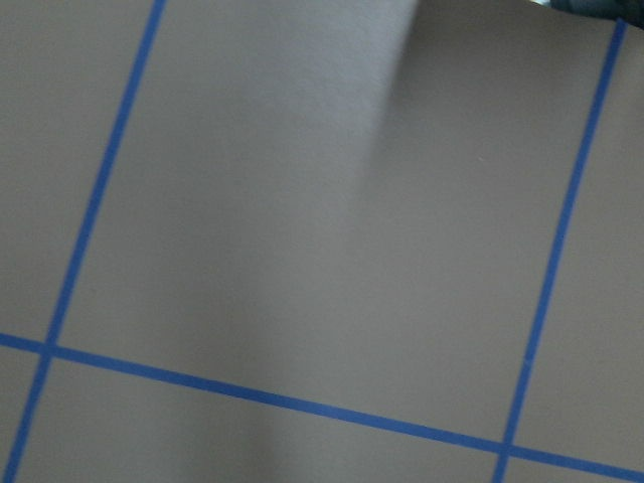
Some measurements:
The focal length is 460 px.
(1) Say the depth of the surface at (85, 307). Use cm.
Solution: Close to 38.2 cm.
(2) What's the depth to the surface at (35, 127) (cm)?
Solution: Close to 38.1 cm.
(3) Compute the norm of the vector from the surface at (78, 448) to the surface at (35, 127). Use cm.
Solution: roughly 26.7 cm
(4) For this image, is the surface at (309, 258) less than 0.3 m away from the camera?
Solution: no
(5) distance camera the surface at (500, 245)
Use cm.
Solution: That's 40.9 cm.
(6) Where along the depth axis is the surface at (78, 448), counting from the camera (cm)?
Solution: Roughly 38.0 cm from the viewpoint.
